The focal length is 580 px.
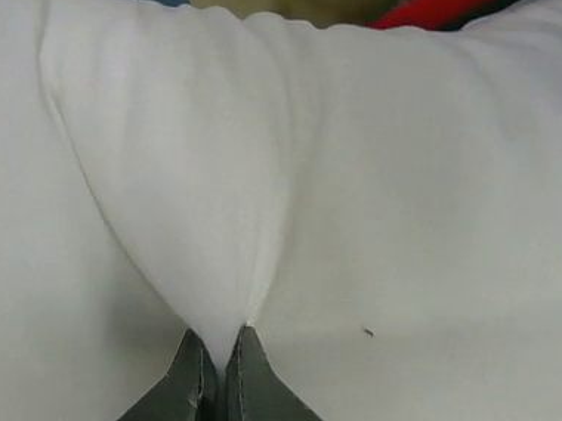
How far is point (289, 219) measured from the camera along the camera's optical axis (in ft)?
0.515

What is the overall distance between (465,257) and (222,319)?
0.231 ft

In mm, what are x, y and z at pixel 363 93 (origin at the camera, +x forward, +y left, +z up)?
(177, -24, 34)

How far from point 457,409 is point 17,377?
4.48 inches

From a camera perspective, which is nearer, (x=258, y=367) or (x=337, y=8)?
(x=258, y=367)

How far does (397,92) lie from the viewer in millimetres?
180

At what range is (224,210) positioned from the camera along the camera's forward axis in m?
0.150

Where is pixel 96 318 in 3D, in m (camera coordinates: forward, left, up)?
(0.144, 0.047, -0.028)

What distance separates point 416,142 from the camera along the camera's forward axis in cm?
17.4

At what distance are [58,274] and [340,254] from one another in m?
0.074

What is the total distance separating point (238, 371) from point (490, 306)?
8.3 centimetres

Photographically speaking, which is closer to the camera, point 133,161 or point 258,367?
point 258,367

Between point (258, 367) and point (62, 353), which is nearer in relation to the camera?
point (258, 367)

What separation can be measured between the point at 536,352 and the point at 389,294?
0.145 ft

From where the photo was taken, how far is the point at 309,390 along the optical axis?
0.144m

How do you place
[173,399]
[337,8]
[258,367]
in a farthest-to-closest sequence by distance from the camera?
1. [337,8]
2. [258,367]
3. [173,399]

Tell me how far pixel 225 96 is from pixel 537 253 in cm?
9.8

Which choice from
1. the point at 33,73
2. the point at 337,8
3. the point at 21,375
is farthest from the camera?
the point at 337,8

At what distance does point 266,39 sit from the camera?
0.178 metres

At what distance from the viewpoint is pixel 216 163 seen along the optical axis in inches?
6.02

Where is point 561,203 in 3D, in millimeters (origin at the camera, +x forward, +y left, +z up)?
(176, -81, 2)

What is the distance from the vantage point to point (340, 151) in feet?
0.551

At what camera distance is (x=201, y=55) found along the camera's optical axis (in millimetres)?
166
